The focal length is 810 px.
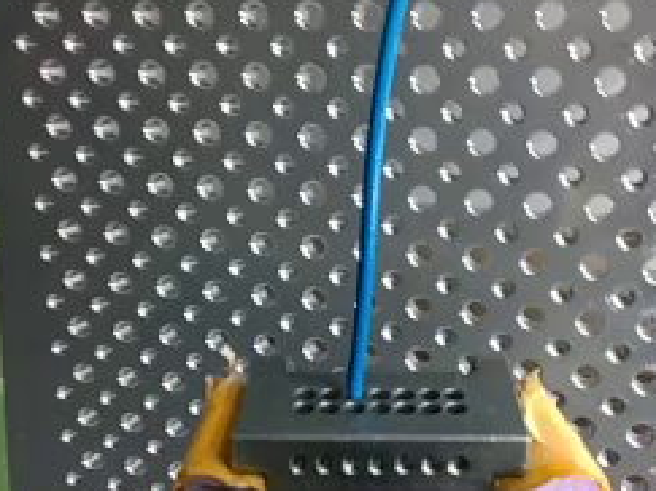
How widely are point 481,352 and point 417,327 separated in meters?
0.03

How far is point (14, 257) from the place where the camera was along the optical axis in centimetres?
33.8

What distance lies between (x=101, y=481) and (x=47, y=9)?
19.3 centimetres

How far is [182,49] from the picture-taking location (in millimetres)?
302

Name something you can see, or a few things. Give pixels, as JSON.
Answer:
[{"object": "connector", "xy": [381, 419]}]

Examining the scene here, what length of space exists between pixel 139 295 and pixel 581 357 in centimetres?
17.2

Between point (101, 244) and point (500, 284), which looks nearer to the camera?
point (500, 284)

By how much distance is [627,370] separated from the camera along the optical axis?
0.28m

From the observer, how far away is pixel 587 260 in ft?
0.91

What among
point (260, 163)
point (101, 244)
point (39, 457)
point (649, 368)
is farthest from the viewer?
point (39, 457)

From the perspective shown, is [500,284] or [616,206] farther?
[500,284]

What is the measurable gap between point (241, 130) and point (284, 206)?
31 mm

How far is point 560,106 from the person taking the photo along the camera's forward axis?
0.27 metres

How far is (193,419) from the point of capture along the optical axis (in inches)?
13.10

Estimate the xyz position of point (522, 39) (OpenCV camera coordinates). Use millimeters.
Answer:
(63, -67, 265)

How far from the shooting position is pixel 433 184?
0.929ft

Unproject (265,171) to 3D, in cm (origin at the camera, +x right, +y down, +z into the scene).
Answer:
(-2.3, -2.7, 29.9)

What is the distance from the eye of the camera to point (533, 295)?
0.925ft
